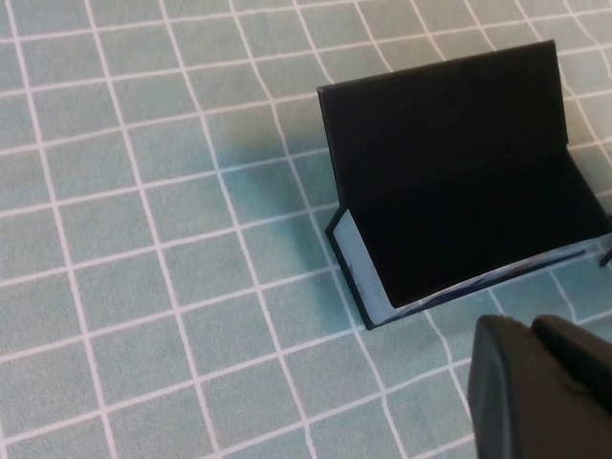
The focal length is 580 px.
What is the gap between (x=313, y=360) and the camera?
0.328m

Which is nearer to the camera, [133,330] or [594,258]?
[133,330]

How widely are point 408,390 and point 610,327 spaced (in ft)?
0.474

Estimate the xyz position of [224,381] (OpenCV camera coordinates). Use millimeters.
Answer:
(-42, 78, 315)

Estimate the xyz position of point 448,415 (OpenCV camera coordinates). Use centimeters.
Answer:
(8.3, 10.1, 33.0)

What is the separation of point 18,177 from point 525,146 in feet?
1.002

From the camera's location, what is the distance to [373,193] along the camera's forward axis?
33.1cm

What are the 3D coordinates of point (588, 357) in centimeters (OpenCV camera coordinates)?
(4.5, 1.9, 9.3)

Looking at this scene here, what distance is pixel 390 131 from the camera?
33.0 cm

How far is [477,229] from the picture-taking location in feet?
1.112

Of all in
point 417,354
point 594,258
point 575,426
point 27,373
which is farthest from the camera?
point 594,258

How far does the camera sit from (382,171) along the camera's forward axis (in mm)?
332

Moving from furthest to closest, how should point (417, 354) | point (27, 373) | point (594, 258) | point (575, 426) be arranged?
point (594, 258) → point (417, 354) → point (27, 373) → point (575, 426)

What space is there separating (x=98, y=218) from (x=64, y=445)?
0.409ft

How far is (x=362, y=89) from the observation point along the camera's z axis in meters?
0.322

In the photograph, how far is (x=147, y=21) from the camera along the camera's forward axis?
0.402 meters

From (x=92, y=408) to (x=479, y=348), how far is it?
24.4cm

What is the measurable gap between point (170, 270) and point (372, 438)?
0.147 meters

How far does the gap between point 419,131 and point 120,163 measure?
0.594 ft

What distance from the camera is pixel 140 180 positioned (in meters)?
0.353

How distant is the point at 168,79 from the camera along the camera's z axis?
38.6 cm

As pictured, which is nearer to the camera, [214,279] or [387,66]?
[214,279]

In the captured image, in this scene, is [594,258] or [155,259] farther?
[594,258]
